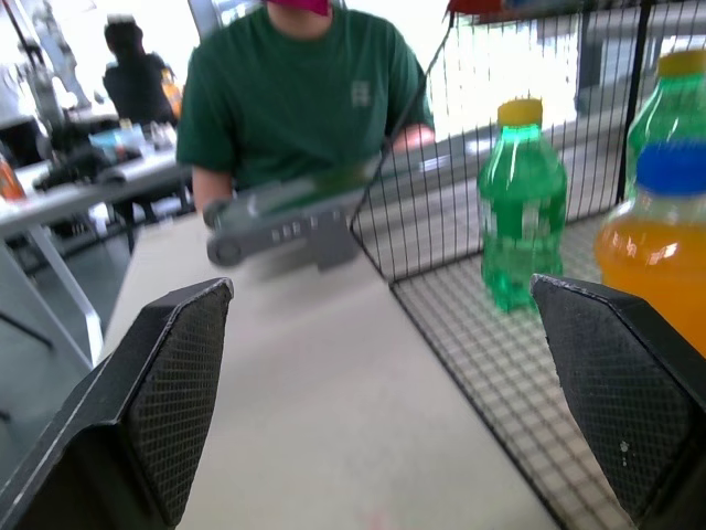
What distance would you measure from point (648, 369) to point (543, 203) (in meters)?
0.234

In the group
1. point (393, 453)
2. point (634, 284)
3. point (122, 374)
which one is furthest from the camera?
point (393, 453)

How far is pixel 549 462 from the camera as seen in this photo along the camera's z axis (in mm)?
234

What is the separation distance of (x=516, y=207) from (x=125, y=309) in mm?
420

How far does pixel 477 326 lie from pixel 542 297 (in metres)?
0.251

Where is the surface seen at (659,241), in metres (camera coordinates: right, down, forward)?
(0.124, -0.008, 0.171)

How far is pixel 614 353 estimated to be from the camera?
0.237ft

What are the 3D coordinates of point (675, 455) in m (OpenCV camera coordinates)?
(0.046, 0.027, 0.060)

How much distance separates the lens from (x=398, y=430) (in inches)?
10.77

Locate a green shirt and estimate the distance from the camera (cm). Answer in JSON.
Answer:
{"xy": [303, 101], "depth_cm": 81.0}

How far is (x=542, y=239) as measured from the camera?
0.292m

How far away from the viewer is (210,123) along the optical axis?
805 millimetres

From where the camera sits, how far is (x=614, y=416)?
0.072m

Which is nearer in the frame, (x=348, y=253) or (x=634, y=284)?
(x=634, y=284)

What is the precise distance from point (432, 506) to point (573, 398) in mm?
174

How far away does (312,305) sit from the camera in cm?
41.1

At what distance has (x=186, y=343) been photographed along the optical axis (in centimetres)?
7.5

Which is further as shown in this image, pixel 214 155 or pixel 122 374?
pixel 214 155
